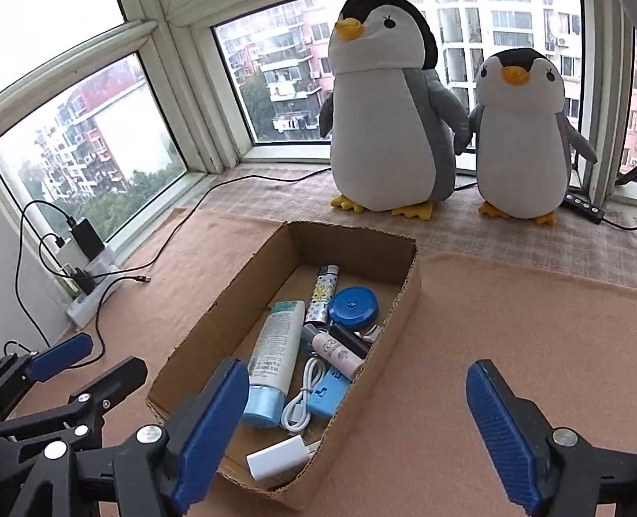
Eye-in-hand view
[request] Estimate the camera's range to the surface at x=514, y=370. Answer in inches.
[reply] That's 10.6 inches.
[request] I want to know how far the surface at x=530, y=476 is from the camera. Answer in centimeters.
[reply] Estimated at 5.5 centimeters.
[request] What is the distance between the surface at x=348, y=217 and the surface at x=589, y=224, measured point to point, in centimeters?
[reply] Roughly 33.9 centimeters.
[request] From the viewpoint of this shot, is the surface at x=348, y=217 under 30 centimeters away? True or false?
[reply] False
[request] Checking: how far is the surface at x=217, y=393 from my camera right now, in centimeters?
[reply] Estimated at 9.1 centimeters.
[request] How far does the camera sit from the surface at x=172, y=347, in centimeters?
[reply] That's 40.8 centimeters.
